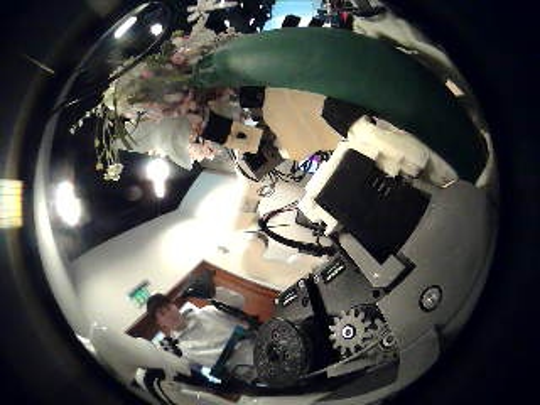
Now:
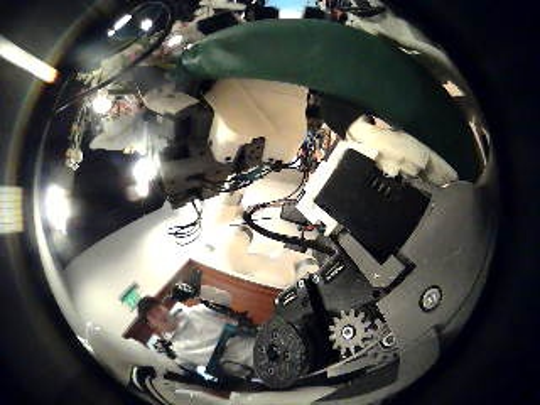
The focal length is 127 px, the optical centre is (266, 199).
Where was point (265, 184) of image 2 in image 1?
[281, 189]
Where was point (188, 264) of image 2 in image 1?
[201, 264]
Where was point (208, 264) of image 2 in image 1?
[221, 265]
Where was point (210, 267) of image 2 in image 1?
[223, 269]
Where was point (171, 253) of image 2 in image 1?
[184, 254]
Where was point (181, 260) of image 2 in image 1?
[194, 261]
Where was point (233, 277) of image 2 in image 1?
[246, 280]
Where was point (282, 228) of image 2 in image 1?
[298, 235]
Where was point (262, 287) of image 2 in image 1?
[274, 292]
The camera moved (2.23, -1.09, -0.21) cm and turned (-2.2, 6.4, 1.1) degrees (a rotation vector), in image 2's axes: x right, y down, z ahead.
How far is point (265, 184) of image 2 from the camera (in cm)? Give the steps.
Same point in image 1: (281, 189)
Lens distortion: small
Without the rotation = (281, 189) rotated by (2.2, -6.4, -1.1) degrees = (267, 184)
Parallax in x = 267 - 265 = 2 px, too small to triangulate
Estimated depth ≈ 280.6 cm
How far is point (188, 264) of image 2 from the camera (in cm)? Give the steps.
Same point in image 1: (201, 264)
Lens distortion: too large to triangulate
Estimated depth ≈ 143.6 cm
